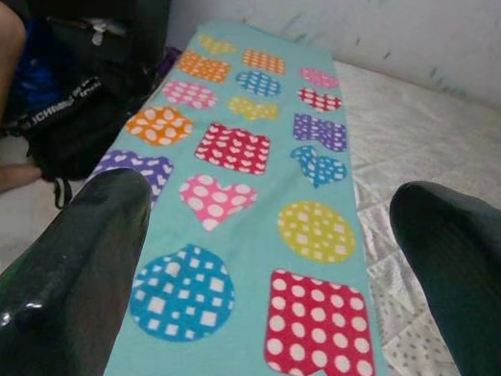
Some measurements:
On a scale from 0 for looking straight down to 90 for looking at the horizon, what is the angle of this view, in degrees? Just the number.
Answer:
53
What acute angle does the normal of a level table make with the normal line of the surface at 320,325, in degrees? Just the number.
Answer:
1
